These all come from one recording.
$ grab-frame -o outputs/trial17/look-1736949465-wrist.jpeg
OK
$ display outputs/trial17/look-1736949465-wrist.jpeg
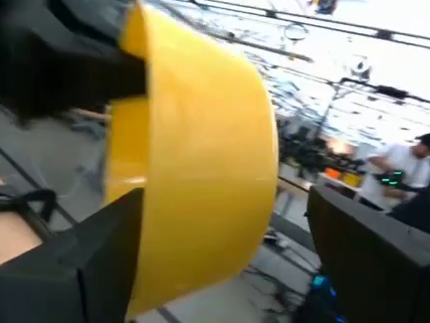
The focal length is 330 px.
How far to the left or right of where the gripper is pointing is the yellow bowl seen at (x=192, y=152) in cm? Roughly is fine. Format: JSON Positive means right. {"right_cm": -1}
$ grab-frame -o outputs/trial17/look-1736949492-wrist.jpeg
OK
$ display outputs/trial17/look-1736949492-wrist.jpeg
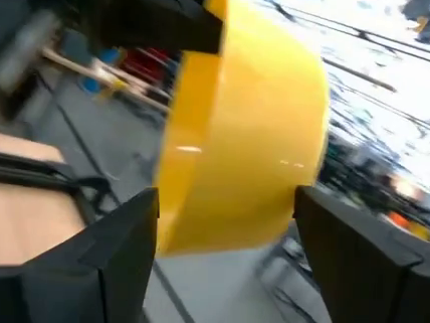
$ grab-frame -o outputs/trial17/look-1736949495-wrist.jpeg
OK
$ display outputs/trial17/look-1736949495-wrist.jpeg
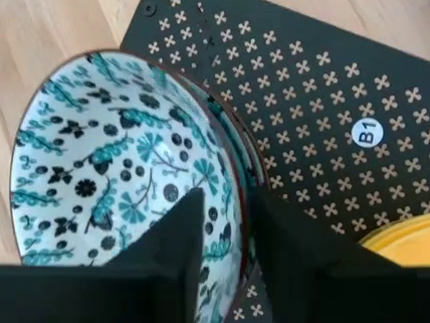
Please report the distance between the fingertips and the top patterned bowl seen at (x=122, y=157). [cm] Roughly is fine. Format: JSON {"result_cm": 8}
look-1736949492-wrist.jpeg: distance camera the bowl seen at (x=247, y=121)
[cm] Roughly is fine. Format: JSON {"result_cm": 10}
